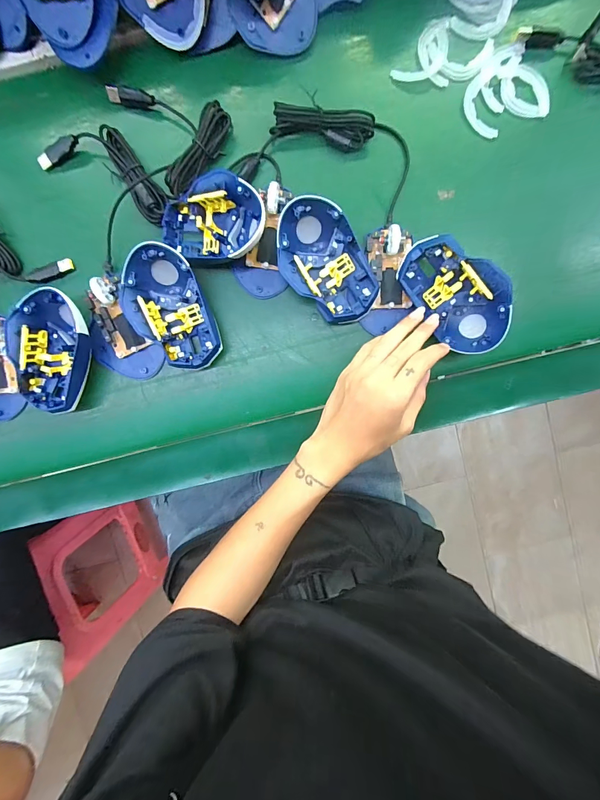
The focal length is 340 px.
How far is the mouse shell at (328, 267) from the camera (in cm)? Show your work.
Endpoints: (293, 198), (356, 322)
Actual size ≈ 13.8 cm
Size in the image = sqrt((356 - 293)^2 + (322 - 198)^2) = 139 px
Depth = focal length * actual size / size in the image = 340 * 13.8 / 139 = 33.8 cm
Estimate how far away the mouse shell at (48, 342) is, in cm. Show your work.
Endpoints: (31, 291), (68, 413)
Actual size ≈ 13.0 cm
Size in the image = sqrt((68 - 31)^2 + (413 - 291)^2) = 127 px
Depth = focal length * actual size / size in the image = 340 * 13.0 / 127 = 34.8 cm
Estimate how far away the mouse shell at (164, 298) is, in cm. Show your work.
Endpoints: (140, 243), (197, 370)
Actual size ≈ 14.0 cm
Size in the image = sqrt((197 - 140)^2 + (370 - 243)^2) = 139 px
Depth = focal length * actual size / size in the image = 340 * 14.0 / 139 = 34.2 cm
